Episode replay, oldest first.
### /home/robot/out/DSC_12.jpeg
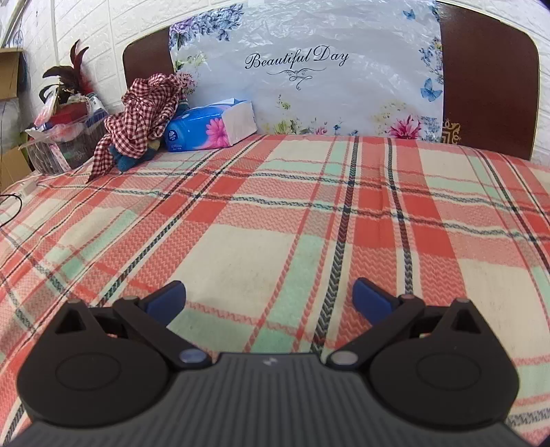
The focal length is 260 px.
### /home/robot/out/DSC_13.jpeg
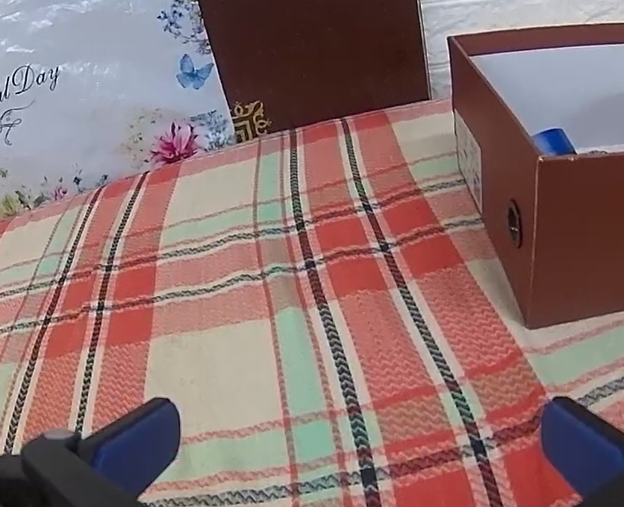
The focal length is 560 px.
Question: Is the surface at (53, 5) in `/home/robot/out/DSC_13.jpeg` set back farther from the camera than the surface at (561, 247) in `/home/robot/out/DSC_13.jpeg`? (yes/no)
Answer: yes

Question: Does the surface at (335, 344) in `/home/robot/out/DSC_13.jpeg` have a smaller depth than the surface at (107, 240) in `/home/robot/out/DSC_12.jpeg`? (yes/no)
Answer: no

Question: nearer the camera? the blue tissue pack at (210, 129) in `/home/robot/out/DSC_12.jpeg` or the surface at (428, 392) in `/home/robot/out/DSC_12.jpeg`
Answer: the surface at (428, 392) in `/home/robot/out/DSC_12.jpeg`

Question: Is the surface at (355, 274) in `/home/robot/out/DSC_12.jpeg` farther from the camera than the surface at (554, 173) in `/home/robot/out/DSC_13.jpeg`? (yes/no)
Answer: no

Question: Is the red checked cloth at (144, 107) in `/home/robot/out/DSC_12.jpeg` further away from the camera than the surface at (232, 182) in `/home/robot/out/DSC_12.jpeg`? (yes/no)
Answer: yes

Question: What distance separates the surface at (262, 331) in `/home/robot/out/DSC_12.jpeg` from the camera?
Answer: about 5.2 inches

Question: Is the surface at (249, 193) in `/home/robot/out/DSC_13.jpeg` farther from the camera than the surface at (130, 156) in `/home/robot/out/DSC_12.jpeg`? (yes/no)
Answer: yes

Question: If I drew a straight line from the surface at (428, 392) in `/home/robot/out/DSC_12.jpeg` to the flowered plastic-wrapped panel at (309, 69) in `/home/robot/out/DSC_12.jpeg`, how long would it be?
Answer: about 16.7 inches

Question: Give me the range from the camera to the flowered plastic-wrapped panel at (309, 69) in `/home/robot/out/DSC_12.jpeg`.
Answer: about 14.0 inches

